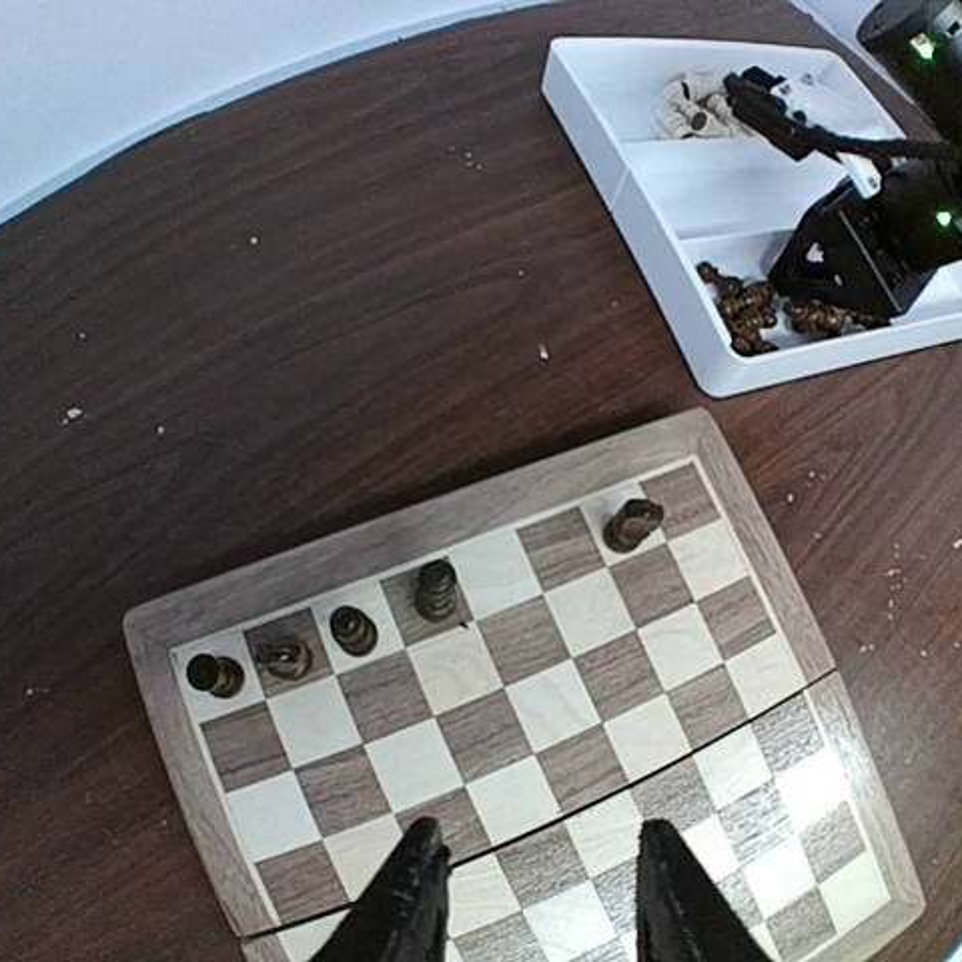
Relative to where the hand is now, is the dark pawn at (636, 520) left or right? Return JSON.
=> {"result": "right"}
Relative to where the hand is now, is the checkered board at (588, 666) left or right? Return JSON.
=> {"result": "right"}
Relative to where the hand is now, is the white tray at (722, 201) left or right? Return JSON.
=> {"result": "right"}
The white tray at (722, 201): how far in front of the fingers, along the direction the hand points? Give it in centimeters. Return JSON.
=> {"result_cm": 38.8}
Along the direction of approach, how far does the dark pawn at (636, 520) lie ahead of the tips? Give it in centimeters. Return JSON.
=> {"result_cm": 17.3}
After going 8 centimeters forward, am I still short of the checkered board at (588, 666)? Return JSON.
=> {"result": true}
